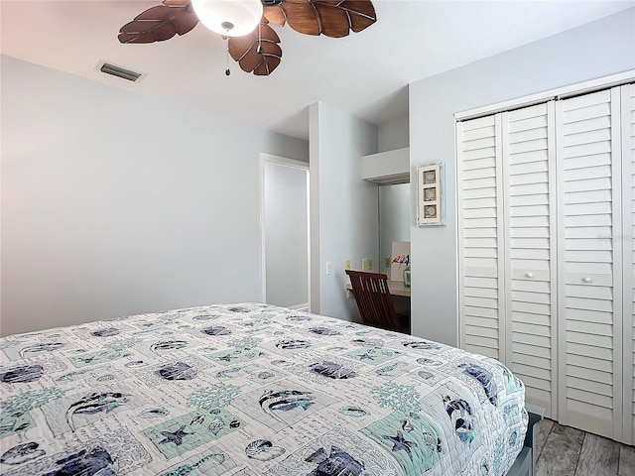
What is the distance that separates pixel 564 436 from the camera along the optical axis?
6.34 feet

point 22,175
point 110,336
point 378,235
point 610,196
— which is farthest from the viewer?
point 378,235

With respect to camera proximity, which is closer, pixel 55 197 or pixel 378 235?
pixel 55 197

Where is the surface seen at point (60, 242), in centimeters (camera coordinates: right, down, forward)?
(-186, 3, 240)

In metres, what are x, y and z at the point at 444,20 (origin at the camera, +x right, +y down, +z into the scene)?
(0.72, -1.24, 1.89)

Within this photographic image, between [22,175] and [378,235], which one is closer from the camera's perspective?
[22,175]

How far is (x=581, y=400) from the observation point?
1.98 metres

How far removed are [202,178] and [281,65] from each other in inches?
52.3

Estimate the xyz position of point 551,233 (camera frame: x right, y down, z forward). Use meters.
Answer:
(1.47, -0.03, 2.08)

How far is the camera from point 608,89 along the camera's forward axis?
1897mm

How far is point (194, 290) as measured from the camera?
10.1 feet

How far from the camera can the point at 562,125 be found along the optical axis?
2.03m

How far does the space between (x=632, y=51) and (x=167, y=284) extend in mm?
3533

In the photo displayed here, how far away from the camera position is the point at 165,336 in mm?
1462

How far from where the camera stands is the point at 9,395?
91cm

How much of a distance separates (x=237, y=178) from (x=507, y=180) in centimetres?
244

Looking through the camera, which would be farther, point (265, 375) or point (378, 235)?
point (378, 235)

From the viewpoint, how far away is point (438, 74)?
2516mm

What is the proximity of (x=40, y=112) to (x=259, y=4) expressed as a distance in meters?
2.00

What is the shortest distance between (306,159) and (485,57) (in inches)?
90.6

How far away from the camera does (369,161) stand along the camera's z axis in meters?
3.43

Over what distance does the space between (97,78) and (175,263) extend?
5.11ft

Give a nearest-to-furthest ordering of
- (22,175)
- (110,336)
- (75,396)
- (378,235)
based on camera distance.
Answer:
(75,396), (110,336), (22,175), (378,235)
